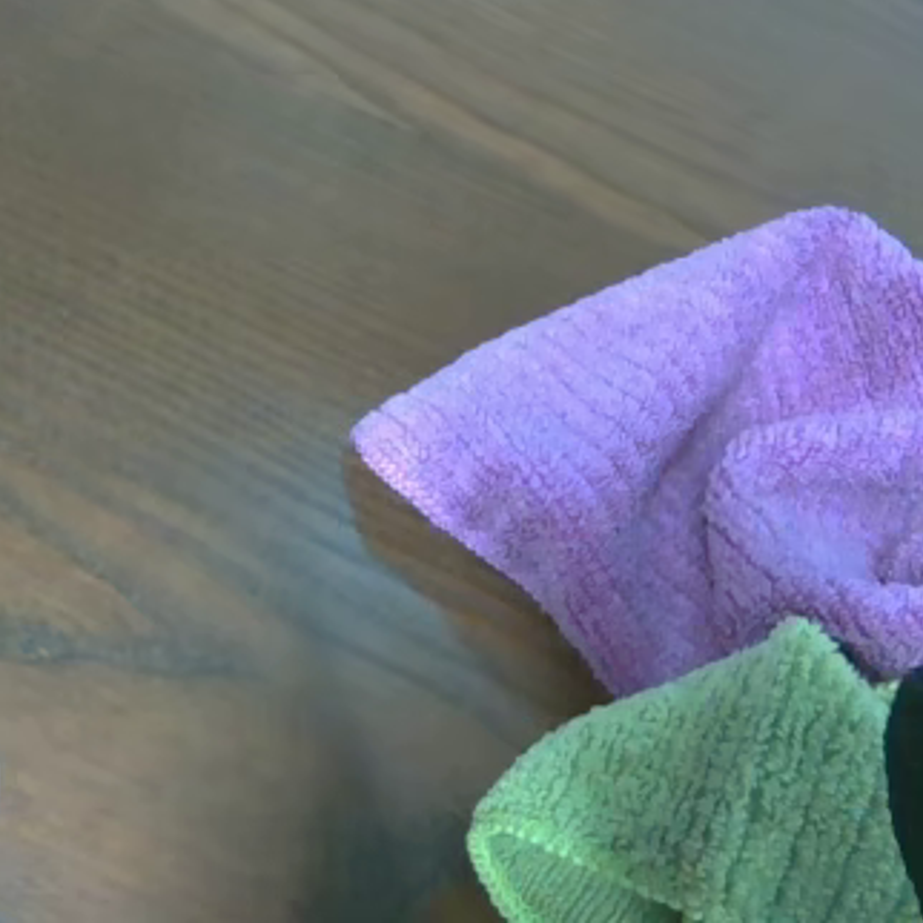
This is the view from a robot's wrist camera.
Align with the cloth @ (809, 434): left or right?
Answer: right
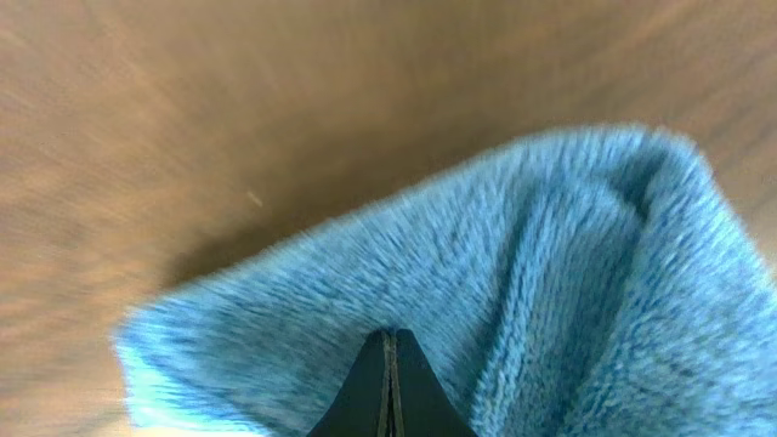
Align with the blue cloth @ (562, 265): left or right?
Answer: right
